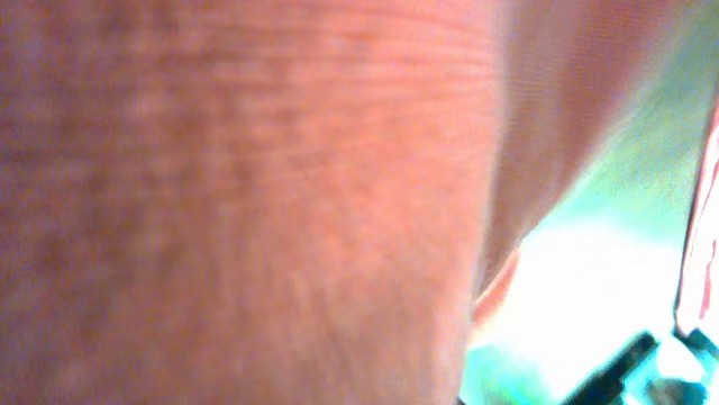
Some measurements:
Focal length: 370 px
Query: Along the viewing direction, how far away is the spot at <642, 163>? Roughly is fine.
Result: around 30 cm
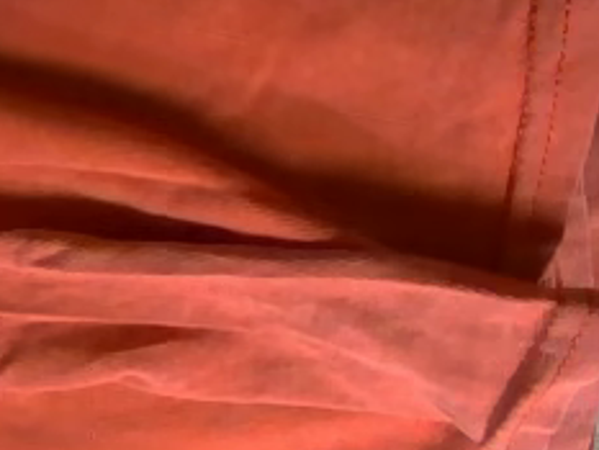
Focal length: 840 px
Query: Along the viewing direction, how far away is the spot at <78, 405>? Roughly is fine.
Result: around 24 cm
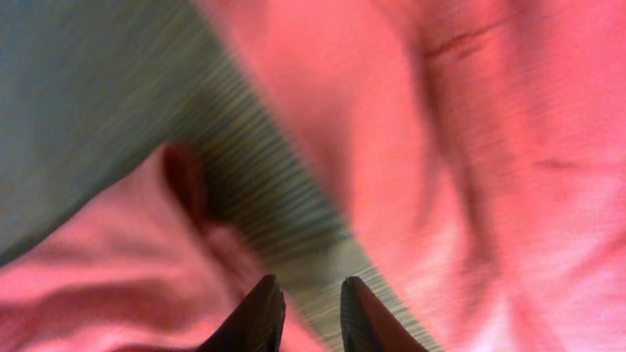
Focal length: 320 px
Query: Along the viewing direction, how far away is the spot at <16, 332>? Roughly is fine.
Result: around 17 cm
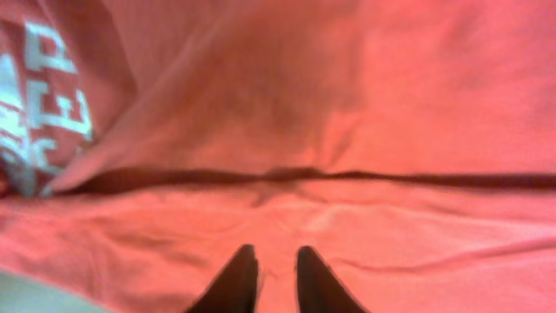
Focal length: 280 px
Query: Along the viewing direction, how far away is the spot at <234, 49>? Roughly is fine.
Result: around 15 cm
